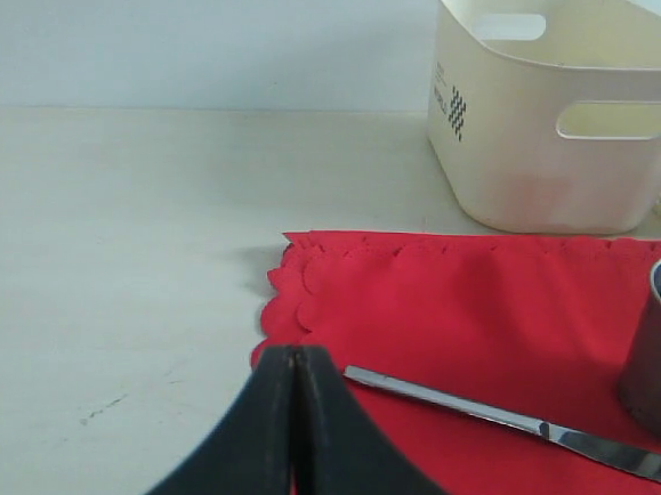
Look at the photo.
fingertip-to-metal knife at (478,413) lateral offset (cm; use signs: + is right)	10
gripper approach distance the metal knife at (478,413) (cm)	15
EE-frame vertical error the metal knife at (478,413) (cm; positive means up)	-12
